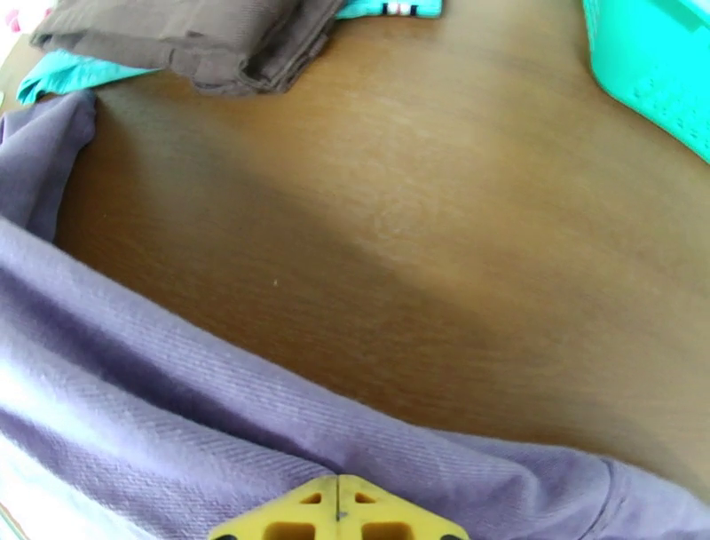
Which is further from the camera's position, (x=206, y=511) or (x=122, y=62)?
(x=122, y=62)

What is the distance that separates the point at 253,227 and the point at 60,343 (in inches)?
3.64

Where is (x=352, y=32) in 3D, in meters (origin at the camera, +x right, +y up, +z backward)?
(0.002, 0.134, -0.154)

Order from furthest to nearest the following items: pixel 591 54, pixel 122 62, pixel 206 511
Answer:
pixel 122 62 > pixel 591 54 > pixel 206 511

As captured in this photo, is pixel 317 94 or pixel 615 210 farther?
pixel 317 94

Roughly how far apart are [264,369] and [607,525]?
0.14 m

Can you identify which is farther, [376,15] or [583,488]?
[376,15]

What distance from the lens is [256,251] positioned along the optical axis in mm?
151

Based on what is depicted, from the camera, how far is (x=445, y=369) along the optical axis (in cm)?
13.6

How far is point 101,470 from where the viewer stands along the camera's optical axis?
8.6cm

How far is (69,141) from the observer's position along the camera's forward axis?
6.54 inches

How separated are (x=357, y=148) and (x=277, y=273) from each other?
0.201 feet

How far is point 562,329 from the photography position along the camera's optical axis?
13.0 centimetres

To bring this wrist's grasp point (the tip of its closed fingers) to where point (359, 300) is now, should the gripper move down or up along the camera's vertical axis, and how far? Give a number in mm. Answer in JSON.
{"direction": "up", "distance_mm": 47}

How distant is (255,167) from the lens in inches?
6.10

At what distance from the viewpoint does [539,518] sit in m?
0.10

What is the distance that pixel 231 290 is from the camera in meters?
0.15

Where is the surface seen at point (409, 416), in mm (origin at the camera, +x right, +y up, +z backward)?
(23, -46, -136)

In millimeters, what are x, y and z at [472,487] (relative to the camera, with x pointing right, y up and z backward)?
(37, -58, -97)

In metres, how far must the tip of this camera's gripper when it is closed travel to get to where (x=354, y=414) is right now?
0.02

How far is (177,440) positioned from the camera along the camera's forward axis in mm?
87

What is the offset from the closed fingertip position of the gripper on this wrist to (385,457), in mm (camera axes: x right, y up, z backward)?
(8, 4, -6)

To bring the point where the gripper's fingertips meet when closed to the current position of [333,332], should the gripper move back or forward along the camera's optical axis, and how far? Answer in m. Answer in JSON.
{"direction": "forward", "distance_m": 0.053}

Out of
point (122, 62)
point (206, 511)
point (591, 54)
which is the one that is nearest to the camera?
point (206, 511)

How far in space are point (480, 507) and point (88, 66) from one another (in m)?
0.33

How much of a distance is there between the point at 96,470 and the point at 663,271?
23.7 cm

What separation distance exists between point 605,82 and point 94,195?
0.918 ft
